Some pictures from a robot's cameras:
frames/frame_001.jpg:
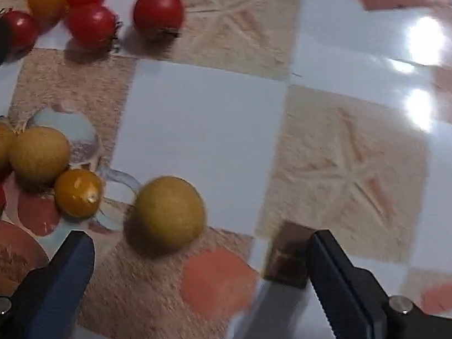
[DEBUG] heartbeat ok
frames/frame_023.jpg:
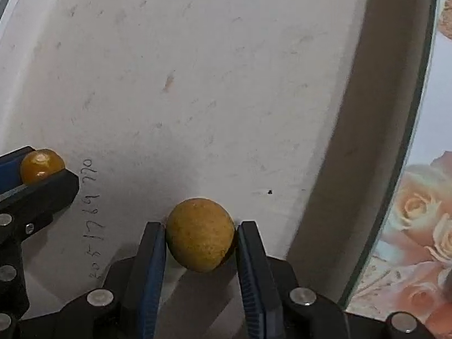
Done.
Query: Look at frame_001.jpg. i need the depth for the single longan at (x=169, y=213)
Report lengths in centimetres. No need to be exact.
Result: About 11 cm from the camera.
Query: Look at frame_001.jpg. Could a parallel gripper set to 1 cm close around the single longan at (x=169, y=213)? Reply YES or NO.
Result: NO
